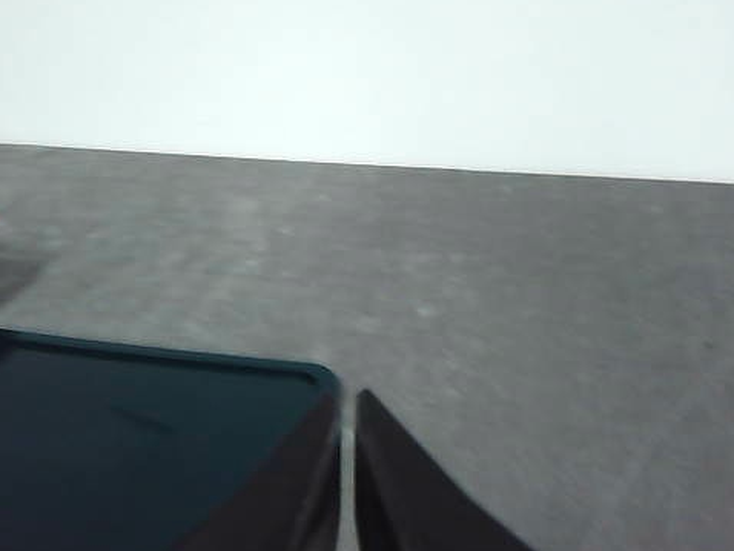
Query: From the camera, how far is the spot at x=532, y=37?
Result: Its depth is about 25.8 inches.
Query: What distance separates the spot at x=464, y=19 from the camera?
Result: Somewhere near 25.8 inches.
Query: Where along the depth axis is the spot at x=60, y=261, counting from the camera?
Result: 22.3 inches from the camera.
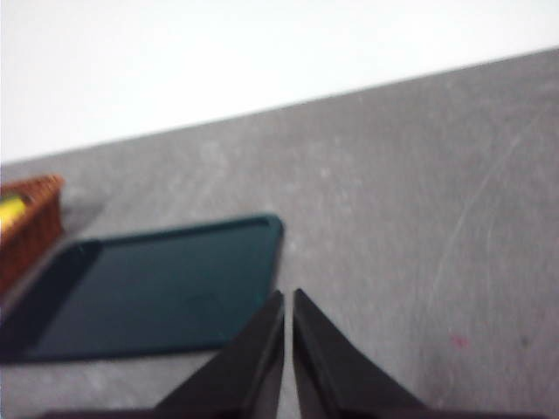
Query: From the camera, how far is the spot at x=236, y=175?
Result: Its depth is about 21.0 inches.
Query: What distance separates the spot at x=288, y=56 from the camera?
Result: Somewhere near 26.4 inches.
Query: Where along the depth axis is the spot at x=155, y=96, counting from the camera?
Result: 28.9 inches from the camera.
